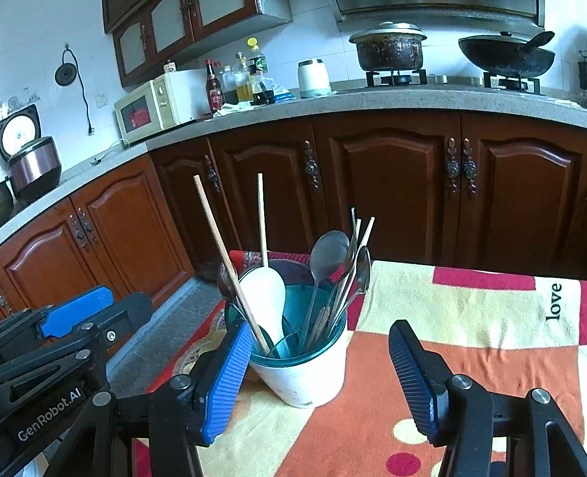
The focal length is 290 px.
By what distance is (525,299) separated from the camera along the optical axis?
0.291 m

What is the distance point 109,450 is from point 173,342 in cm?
126.8

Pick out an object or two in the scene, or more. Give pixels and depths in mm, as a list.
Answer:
- white floral utensil cup (309,374): 243 mm
- white rice paddle (265,295): 279 mm
- patterned tablecloth (475,342): 303 mm

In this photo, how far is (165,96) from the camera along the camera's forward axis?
116.2 centimetres

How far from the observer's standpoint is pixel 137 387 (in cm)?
94.2

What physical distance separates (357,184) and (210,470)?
747mm

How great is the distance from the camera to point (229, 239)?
45.81 inches

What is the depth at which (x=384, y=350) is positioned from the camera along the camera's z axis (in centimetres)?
34.1

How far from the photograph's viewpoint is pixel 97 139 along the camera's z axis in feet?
4.248

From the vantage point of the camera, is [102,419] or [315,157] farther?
[315,157]

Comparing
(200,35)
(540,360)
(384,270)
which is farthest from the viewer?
(200,35)

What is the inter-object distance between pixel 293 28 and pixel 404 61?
2.298ft

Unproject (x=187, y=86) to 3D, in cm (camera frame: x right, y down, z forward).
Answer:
(-54.5, -76.4, 122.2)

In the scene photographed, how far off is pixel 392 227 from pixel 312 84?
0.528 meters

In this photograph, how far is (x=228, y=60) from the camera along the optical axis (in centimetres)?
131.6

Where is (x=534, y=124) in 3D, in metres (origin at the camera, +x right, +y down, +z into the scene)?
(0.561, -0.285, 0.458)

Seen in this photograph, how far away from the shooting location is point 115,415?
62 mm

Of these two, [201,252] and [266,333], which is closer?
[266,333]
